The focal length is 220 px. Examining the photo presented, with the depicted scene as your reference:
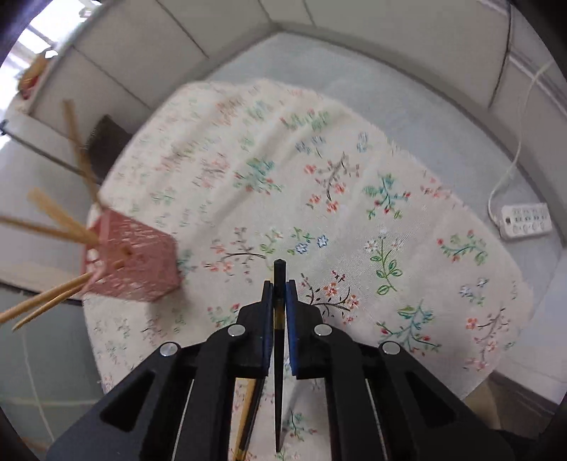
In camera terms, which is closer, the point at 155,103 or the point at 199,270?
the point at 199,270

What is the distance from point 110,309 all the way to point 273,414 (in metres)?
0.306

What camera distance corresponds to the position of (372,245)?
0.523 feet

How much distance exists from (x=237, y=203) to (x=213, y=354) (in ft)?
0.555

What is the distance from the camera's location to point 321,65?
0.598m

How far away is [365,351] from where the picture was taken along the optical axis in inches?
2.75

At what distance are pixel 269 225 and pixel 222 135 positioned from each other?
0.490ft

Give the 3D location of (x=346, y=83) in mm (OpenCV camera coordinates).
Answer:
(208, -470, 537)

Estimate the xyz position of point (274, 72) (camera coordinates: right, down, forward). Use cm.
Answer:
(-1.9, -62.5, 67.2)

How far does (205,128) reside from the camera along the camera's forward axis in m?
0.273

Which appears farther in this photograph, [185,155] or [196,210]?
[185,155]

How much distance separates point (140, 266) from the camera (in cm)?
16.9

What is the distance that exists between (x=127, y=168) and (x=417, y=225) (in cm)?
46.7

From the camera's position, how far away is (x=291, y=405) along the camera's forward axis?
145mm

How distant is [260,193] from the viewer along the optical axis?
0.208 metres

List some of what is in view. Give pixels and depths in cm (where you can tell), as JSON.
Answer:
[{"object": "white power strip", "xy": [524, 220]}, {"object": "black chopstick", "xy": [278, 354], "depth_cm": 12.7}]

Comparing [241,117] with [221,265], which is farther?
[241,117]

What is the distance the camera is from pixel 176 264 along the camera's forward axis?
22.1cm
